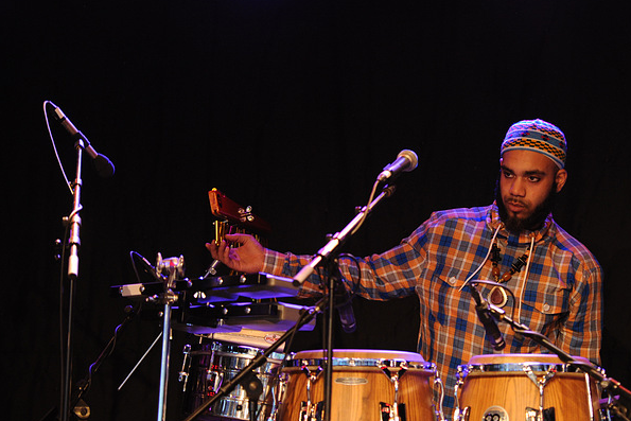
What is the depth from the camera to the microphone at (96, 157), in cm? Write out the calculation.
Opposite edges: (49, 101), (107, 177)
True size across the view ≈ 42.3 cm
Apparent size = √((107 − 49)² + (177 − 101)²) = 96 px
Focal length ≈ 800 px
Distance from the camera = focal length × true size ÷ apparent size = 800 × 42.3 ÷ 96 = 352.5 cm
